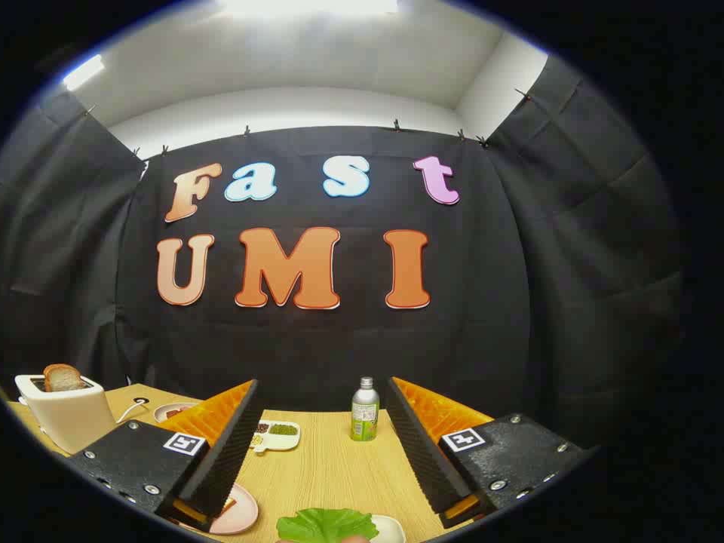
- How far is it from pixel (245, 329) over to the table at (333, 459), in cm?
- 58.3 centimetres.
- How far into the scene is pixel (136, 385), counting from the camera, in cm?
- 50.7 centimetres.
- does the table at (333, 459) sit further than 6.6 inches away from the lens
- Yes.
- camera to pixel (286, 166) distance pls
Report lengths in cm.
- 96.7 centimetres.
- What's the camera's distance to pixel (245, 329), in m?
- 0.764 metres.
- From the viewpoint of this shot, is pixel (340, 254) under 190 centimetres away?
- Yes.
